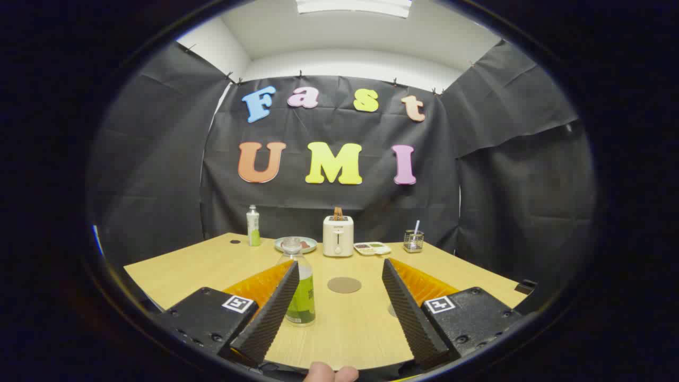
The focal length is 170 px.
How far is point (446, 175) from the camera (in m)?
0.99
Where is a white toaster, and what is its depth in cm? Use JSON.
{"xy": [338, 228], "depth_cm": 63.2}
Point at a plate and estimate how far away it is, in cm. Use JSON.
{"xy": [312, 243], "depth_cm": 77.8}
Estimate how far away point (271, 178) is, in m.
0.92
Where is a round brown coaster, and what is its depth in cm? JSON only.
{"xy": [340, 284], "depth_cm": 39.5}
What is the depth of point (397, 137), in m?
1.02
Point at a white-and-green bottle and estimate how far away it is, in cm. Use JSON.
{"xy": [300, 314], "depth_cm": 18.8}
